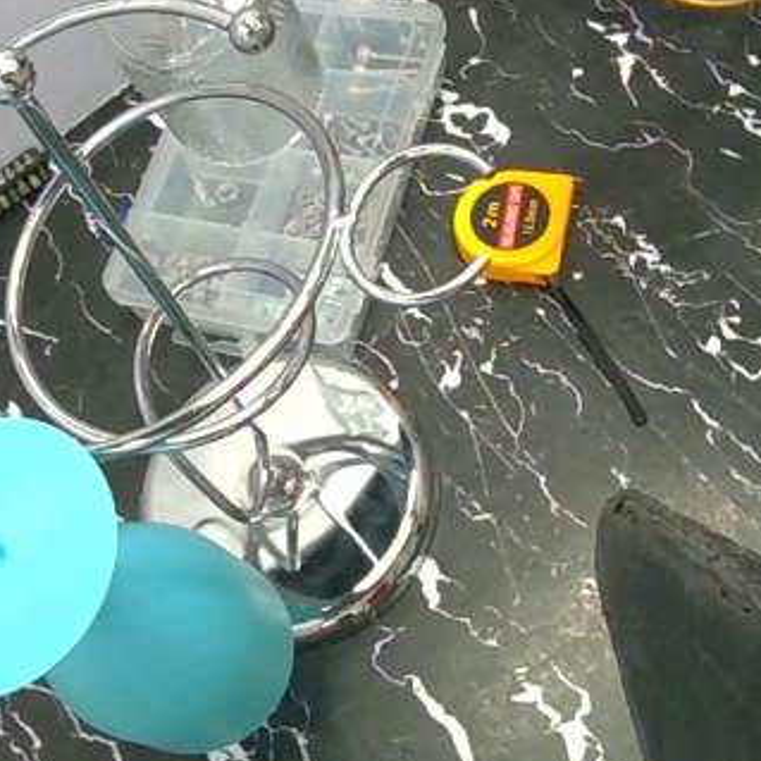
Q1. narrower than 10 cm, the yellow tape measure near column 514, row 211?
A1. Yes.

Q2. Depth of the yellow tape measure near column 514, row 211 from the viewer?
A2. 52 cm.

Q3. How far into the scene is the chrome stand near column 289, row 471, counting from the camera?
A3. 49 cm.

